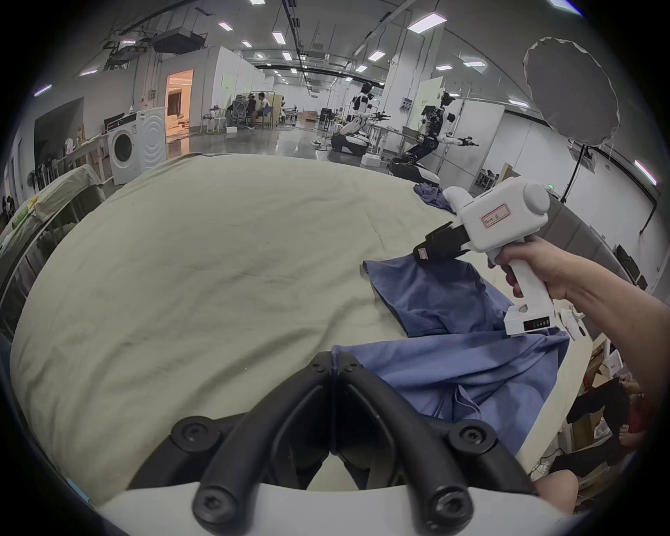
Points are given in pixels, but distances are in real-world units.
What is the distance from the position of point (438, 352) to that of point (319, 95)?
7.83m

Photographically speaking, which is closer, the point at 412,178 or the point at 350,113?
the point at 412,178

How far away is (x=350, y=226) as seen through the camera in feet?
1.32

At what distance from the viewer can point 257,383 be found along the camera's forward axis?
0.16 meters

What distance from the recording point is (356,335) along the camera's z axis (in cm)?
21.9

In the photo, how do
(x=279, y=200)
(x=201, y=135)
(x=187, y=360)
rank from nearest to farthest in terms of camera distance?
1. (x=187, y=360)
2. (x=279, y=200)
3. (x=201, y=135)

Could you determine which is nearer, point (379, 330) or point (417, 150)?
point (379, 330)

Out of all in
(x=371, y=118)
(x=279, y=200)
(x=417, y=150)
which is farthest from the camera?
(x=371, y=118)

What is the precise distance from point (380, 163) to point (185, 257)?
3616 millimetres

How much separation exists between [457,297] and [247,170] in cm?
67.5

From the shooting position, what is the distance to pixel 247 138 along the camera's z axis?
3660 millimetres

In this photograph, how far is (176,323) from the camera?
17.2cm

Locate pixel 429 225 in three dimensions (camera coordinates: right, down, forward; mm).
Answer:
(268, -126, 519)

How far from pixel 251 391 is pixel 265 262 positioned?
0.18 m

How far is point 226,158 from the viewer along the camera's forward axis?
0.66 metres

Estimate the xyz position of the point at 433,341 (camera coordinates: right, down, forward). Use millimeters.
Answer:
(100, 74, 179)

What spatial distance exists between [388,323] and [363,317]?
3.5cm

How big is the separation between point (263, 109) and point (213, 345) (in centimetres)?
730.8

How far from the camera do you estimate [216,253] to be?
266mm

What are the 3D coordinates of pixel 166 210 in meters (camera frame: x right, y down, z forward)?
(-0.378, -0.132, 0.327)

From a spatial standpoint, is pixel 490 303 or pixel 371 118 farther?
pixel 371 118

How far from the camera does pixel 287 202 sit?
43.2cm

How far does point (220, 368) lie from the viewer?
15.6cm
